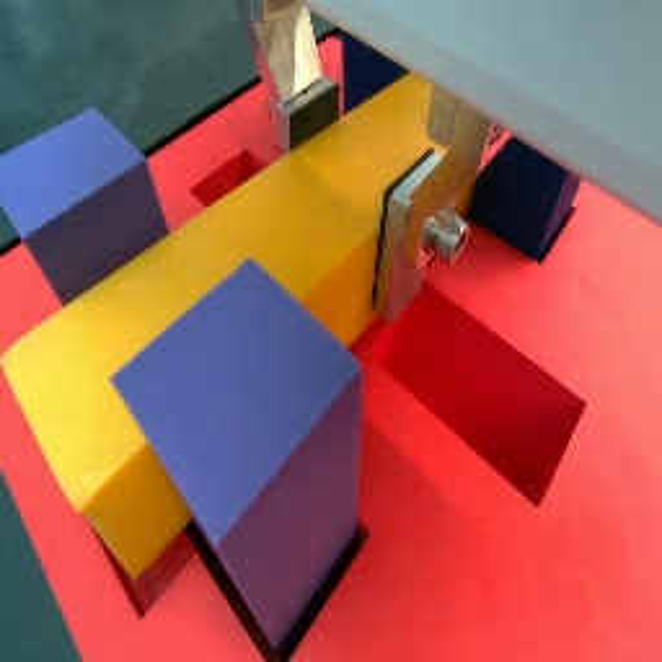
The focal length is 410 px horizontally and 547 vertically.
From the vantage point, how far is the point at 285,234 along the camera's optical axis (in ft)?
0.37

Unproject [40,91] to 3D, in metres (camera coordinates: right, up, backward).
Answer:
(-0.181, 0.116, -0.257)

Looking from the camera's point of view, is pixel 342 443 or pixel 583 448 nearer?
pixel 342 443

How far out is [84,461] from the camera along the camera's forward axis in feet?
0.25

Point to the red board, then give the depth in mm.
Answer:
[544,583], 100 mm

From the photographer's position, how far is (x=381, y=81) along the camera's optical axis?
6.68 inches

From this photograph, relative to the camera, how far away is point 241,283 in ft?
0.24

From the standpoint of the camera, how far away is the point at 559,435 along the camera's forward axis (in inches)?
5.34

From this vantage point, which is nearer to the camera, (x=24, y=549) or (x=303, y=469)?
(x=303, y=469)

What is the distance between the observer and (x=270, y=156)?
0.638 ft

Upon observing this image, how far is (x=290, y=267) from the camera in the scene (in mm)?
105

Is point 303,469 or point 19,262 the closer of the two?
point 303,469

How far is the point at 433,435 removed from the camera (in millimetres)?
120

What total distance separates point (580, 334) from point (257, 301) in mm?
118

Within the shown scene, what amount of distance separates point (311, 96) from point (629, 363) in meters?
0.12

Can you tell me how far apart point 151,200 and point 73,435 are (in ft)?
0.16

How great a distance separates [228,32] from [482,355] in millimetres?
289

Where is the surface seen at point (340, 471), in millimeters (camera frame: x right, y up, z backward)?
(3, -19, -75)
